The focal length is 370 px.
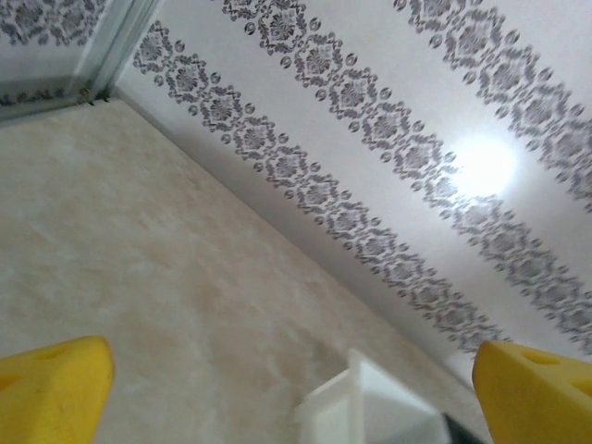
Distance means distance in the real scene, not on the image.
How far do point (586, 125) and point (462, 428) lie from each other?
371 millimetres

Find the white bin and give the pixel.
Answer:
(370, 407)

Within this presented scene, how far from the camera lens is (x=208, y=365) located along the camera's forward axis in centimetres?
30.5

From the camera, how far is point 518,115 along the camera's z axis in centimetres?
43.2

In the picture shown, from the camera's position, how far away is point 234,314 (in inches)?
14.34

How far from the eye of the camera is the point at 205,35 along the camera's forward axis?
456 millimetres

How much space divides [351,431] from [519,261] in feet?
1.27

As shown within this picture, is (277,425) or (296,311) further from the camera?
(296,311)

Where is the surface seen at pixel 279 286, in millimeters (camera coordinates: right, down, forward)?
(-12, 75, 445)

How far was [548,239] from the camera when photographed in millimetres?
493

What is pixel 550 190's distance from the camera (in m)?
0.46

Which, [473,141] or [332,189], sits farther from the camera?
[332,189]

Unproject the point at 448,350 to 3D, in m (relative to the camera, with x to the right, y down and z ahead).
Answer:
(0.264, 0.209, 0.603)

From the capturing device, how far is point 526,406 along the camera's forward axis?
0.245 feet

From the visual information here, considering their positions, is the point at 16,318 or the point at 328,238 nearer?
the point at 16,318

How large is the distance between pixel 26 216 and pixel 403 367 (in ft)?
1.58

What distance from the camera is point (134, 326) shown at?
283 mm

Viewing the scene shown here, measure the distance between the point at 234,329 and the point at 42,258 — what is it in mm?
172
